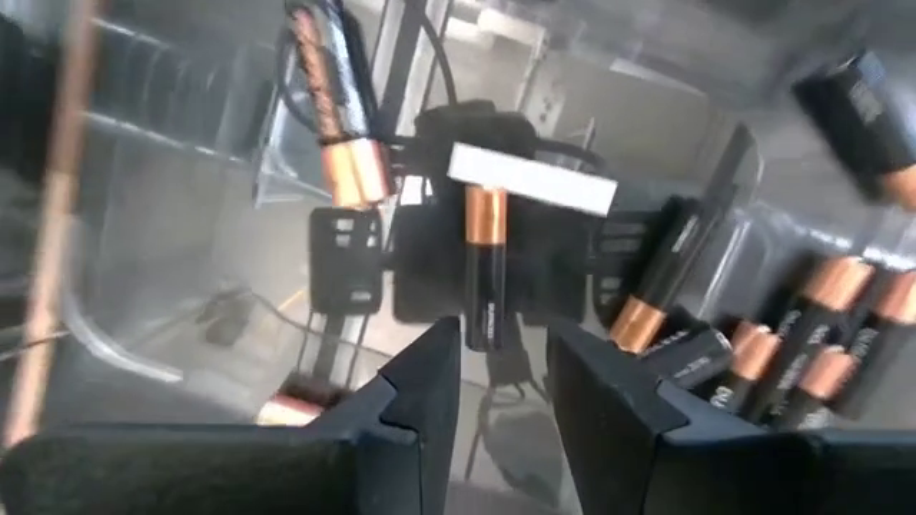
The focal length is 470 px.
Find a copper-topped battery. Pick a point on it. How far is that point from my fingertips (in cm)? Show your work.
Where the fingertips would meet: at (504, 342), depth ≈ 11.0 cm
Copper-topped battery: at (840, 278), depth ≈ 12.0 cm
Forward = object depth - fingertip depth = 12.0 - 11.0 = 1.0 cm
Right of the fingertips ≈ 8.9 cm
Down from the fingertips ≈ -1.5 cm
Straight-line distance = sqrt(forward^2 + right^2 + down^2) = sqrt(1.0^2 + 8.9^2 + (-1.5)^2) = 9.1 cm
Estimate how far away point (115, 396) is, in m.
0.15
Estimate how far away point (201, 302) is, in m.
0.14
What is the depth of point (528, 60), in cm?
12.0
